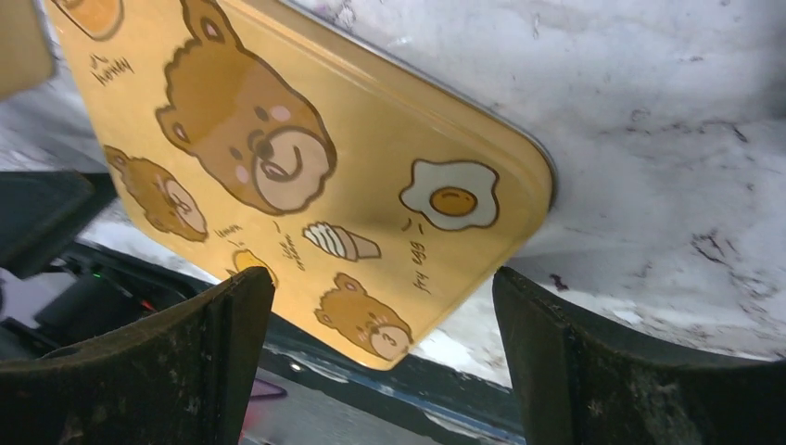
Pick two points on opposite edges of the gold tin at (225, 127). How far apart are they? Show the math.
Physical size ≈ 18.1 cm
Edge pixels: (60, 35), (489, 275)
Size in pixels = √((489 − 60)² + (275 − 35)²) = 492 px
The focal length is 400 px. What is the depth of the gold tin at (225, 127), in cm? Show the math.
Distance from the camera = focal length × physical size ÷ size in pixels = 400 × 18.1 ÷ 492 = 14.7 cm
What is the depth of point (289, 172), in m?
0.152
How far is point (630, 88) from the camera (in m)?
0.092
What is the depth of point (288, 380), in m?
0.368
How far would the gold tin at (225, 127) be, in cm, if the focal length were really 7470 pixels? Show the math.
Distance from the camera = focal length × physical size ÷ size in pixels = 7470 × 18.1 ÷ 492 = 274.8 cm
